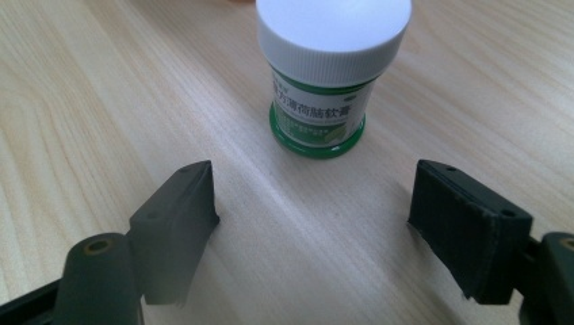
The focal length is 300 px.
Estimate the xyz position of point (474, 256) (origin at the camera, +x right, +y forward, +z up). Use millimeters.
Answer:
(43, 67, -22)

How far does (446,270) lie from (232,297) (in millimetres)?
72

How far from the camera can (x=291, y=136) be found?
11.1cm

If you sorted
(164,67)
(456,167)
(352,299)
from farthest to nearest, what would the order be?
(164,67) → (456,167) → (352,299)

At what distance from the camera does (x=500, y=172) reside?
11.4 cm

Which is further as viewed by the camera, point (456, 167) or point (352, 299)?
point (456, 167)

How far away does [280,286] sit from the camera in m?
0.096

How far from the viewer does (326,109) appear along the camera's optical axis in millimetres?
87

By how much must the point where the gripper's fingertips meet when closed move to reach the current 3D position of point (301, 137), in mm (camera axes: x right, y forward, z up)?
(-3, -4, 16)

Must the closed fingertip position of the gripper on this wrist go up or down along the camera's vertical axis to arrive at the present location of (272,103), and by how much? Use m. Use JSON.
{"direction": "up", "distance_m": 0.032}

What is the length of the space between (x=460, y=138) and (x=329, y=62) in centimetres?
8.1

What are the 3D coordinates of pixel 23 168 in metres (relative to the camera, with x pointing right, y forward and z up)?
(-0.103, 0.115, -0.003)

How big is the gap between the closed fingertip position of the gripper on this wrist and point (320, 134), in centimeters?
1.9

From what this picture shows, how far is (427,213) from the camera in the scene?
0.084 metres

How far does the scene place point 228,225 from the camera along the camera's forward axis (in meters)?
0.106

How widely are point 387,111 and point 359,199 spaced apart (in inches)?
1.71

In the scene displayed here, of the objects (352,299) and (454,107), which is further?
(454,107)

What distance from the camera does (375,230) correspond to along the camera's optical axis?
0.343 feet

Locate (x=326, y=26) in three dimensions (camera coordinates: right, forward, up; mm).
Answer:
(10, 71, 33)

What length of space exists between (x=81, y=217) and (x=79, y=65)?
0.256 feet

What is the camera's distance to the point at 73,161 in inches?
4.58

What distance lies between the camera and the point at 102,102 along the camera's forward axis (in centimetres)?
13.0

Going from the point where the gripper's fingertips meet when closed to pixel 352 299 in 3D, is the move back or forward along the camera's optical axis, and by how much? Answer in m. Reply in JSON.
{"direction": "back", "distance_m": 0.018}

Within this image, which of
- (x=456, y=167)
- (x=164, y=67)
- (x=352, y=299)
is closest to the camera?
(x=352, y=299)

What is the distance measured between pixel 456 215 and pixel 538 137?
83mm

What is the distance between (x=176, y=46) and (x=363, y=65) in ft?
0.356
